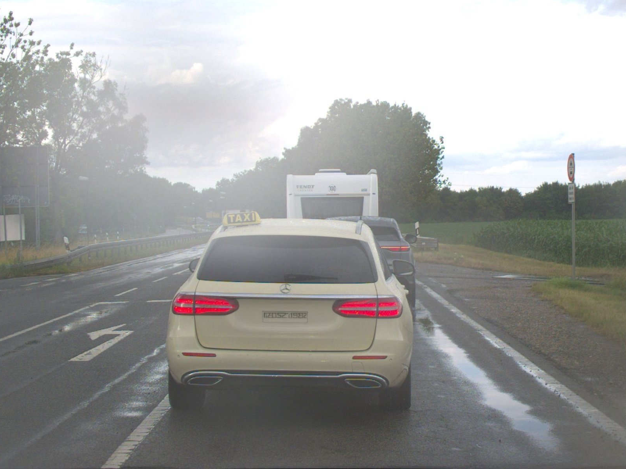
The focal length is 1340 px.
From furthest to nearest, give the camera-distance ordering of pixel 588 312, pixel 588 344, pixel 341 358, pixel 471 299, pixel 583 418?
pixel 471 299 → pixel 588 312 → pixel 588 344 → pixel 583 418 → pixel 341 358

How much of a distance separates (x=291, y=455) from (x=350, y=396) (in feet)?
1.85

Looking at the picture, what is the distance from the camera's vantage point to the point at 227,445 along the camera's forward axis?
9012mm

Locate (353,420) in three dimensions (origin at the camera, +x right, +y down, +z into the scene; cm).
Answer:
(29, 133, 962)

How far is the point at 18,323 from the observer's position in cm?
1996

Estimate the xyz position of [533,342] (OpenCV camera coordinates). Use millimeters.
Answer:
(2774, 1349, 16832)

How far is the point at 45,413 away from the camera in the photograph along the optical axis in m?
10.3

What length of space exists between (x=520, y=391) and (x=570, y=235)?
46516 mm

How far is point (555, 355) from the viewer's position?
1541 cm

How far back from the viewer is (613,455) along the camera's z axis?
8.46 metres

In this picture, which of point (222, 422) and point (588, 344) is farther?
point (588, 344)

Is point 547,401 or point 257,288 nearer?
point 257,288

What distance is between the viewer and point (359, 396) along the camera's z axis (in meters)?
9.13

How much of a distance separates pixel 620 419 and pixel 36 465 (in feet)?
14.5

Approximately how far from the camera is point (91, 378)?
41.1ft

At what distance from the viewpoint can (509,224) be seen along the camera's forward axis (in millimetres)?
78818

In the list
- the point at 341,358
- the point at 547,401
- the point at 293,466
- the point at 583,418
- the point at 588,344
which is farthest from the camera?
the point at 588,344

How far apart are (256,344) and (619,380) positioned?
205 inches

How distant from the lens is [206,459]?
8814mm

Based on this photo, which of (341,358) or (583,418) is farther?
(583,418)

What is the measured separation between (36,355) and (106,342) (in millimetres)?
1540

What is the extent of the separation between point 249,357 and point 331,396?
24.5 inches

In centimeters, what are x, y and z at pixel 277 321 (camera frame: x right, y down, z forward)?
(-25, 59, 923)
